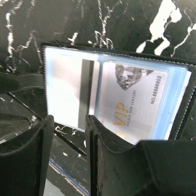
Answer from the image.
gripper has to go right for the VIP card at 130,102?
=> Yes
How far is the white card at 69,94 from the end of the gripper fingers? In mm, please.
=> ~43 mm
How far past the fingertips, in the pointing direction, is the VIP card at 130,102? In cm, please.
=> ~0.8 cm
